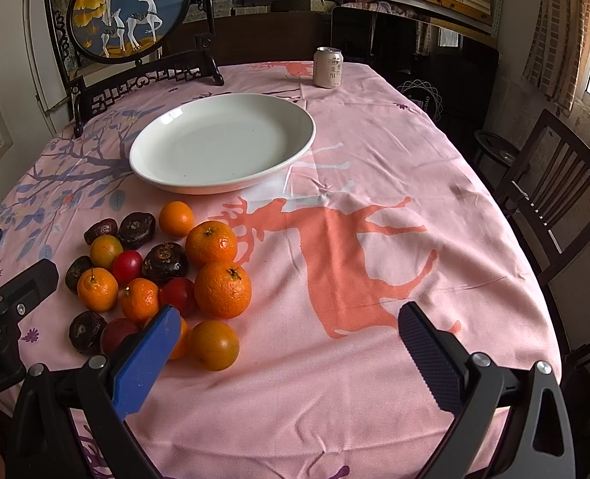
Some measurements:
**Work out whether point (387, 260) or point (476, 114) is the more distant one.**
point (476, 114)

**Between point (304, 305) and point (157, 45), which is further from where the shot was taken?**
point (157, 45)

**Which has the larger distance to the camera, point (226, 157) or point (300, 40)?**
point (300, 40)

